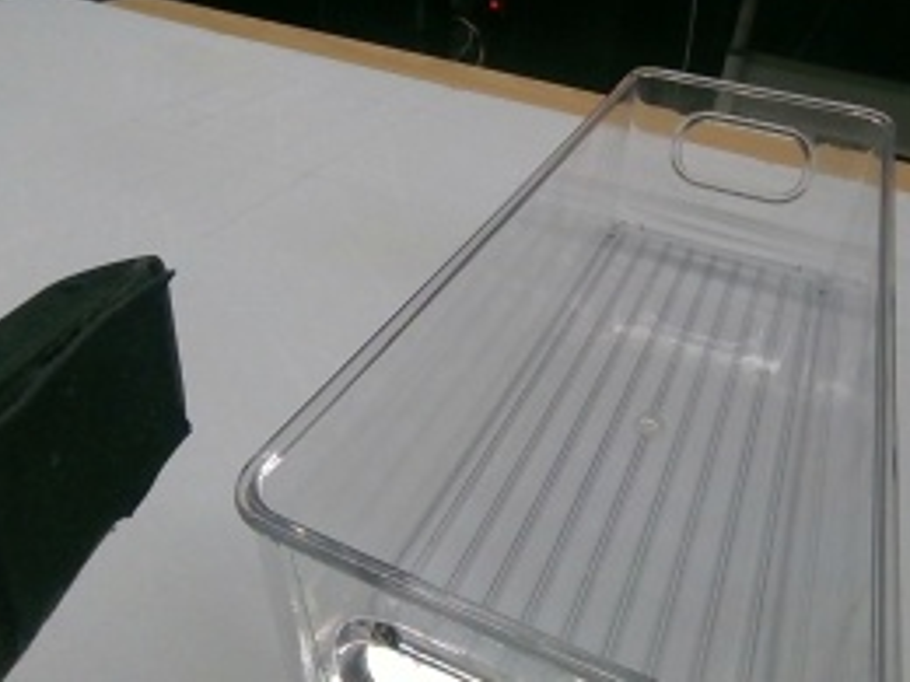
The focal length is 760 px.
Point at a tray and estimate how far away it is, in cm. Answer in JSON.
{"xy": [568, 494], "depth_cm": 22.2}
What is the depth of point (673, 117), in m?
0.316
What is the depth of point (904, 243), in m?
0.363
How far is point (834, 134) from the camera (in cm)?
29.2
